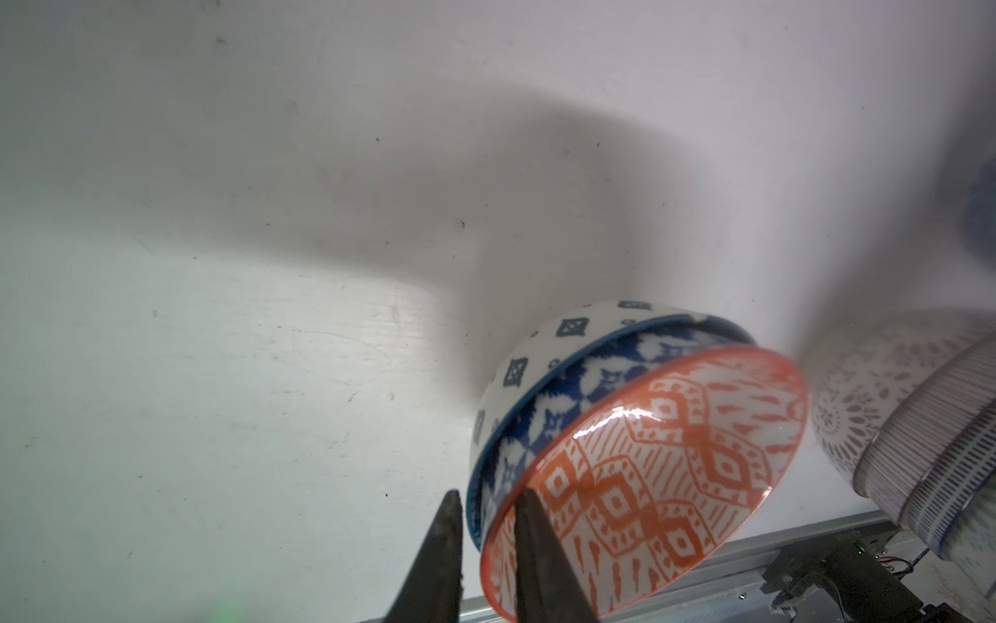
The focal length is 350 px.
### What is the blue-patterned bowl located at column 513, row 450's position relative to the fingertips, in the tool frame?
It's 0.6 cm right, 1.5 cm up and 0.4 cm forward.

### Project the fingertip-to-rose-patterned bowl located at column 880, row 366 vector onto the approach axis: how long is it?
About 8.2 cm, forward only.

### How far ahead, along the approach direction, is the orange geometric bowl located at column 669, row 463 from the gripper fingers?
4.6 cm or so.

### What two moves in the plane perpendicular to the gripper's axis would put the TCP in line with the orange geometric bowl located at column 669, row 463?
In gripper coordinates, pointing the fingers straight at the orange geometric bowl located at column 669, row 463 calls for a shift of 7.8 cm right and 3.9 cm down.

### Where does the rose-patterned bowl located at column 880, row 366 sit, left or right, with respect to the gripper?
My answer: right.

